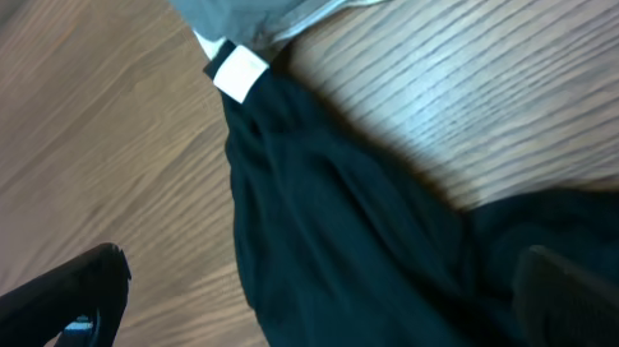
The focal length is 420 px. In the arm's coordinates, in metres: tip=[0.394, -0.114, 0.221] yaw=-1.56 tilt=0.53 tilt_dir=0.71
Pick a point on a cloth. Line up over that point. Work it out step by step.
Cloth: at (377, 269)
Going straight down, the gripper lands at: (431, 154)
Error right in the picture ≈ -0.033 m
Error up in the picture ≈ -0.080 m
Picture right, in the arm's axes = (cos(yaw), sin(yaw)) = (cos(-1.56), sin(-1.56)) = (0.011, -1.000)
Picture up, in the arm's axes = (-sin(yaw), cos(yaw)) = (1.000, 0.011)
Move = error right * picture right + error up * picture up = -0.033 * (0.011, -1.000) + (-0.080) * (1.000, 0.011) = (-0.080, 0.032) m
New position = tip + move = (0.394, -0.114) + (-0.080, 0.032) = (0.314, -0.082) m
Length of the move = sqrt((-0.080)^2 + 0.032^2) = 0.086 m
Lined up already (within 0.02 m)? 0.086 >= 0.02, so no
